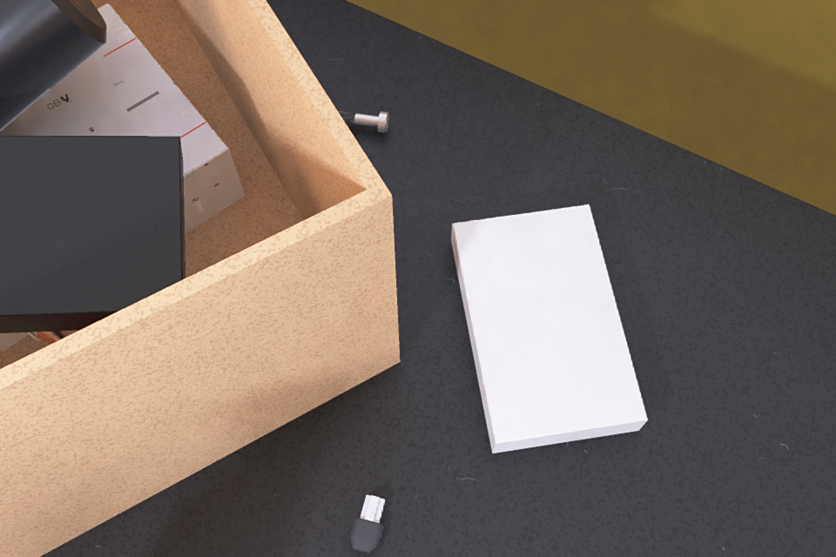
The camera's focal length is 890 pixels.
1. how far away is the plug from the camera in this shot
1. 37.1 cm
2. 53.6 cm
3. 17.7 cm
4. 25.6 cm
2
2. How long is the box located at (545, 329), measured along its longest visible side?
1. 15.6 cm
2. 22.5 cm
1
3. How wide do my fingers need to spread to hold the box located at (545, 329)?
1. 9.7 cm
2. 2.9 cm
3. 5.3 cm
1
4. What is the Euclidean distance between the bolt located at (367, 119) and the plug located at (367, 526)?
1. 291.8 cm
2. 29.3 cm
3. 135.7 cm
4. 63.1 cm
2
